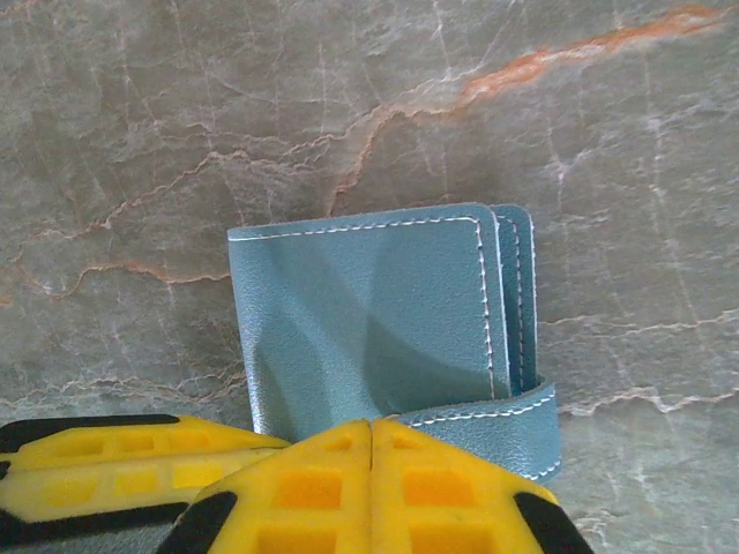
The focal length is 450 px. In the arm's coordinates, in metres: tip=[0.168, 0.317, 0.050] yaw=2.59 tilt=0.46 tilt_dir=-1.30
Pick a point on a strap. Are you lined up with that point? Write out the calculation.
Strap: pixel (485, 421)
Going straight down, the gripper lands at: (398, 410)
Error right in the picture ≈ 0.021 m
Error up in the picture ≈ 0.002 m
Picture right, in the arm's axes = (cos(yaw), sin(yaw)) = (cos(2.59), sin(2.59)) = (-0.852, 0.524)
Picture up, in the arm's axes = (-sin(yaw), cos(yaw)) = (-0.524, -0.852)
Move = error right * picture right + error up * picture up = 0.021 * (-0.852, 0.524) + 0.002 * (-0.524, -0.852) = (-0.019, 0.009) m
New position = tip + move = (0.168, 0.317) + (-0.019, 0.009) = (0.149, 0.326) m
Length of the move = sqrt((-0.019)^2 + 0.009^2) = 0.021 m
Lined up (within 0.02 m)? 0.021 >= 0.02, so no
